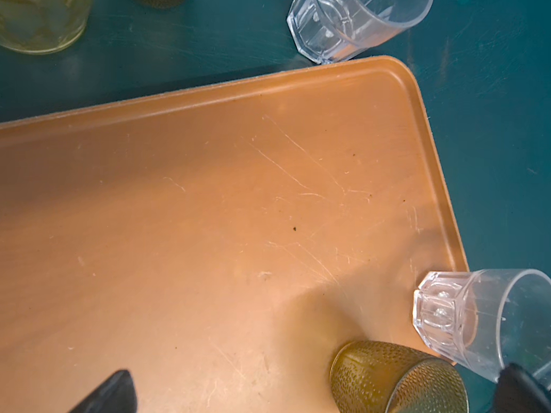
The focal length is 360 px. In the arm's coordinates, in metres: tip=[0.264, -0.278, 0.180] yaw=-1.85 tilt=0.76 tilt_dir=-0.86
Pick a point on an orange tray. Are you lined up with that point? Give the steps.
Orange tray: pixel (185, 236)
Spot straight below the gripper: (196, 295)
Error right in the image: about -0.009 m
Error up in the image: about 0.035 m
Image right, in the arm's axes = (cos(yaw), sin(yaw)) = (cos(-1.85), sin(-1.85)) = (-0.276, -0.961)
Image up, in the arm's axes = (-sin(yaw), cos(yaw)) = (0.961, -0.276)
Move = error right * image right + error up * image up = -0.009 * (-0.276, -0.961) + 0.035 * (0.961, -0.276) = (0.036, -0.001) m
Goal = tip + move = (0.264, -0.278) + (0.036, -0.001) = (0.300, -0.279) m
Distance to move = sqrt(0.036^2 + (-0.001)^2) = 0.036 m
Lined up (within 0.02 m)? 0.036 >= 0.02, so no
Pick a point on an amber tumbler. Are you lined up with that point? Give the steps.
Amber tumbler: pixel (423, 403)
Spot straight below the gripper: (196, 295)
Error right in the image: about 0.127 m
Error up in the image: about -0.062 m
Image right, in the arm's axes = (cos(yaw), sin(yaw)) = (cos(-1.85), sin(-1.85)) = (-0.276, -0.961)
Image up, in the arm's axes = (-sin(yaw), cos(yaw)) = (0.961, -0.276)
Move = error right * image right + error up * image up = 0.127 * (-0.276, -0.961) + (-0.062) * (0.961, -0.276) = (-0.095, -0.105) m
Goal = tip + move = (0.264, -0.278) + (-0.095, -0.105) = (0.169, -0.383) m
Distance to move = sqrt((-0.095)^2 + (-0.105)^2) = 0.142 m
Lined up (within 0.02 m)? 0.142 >= 0.02, so no
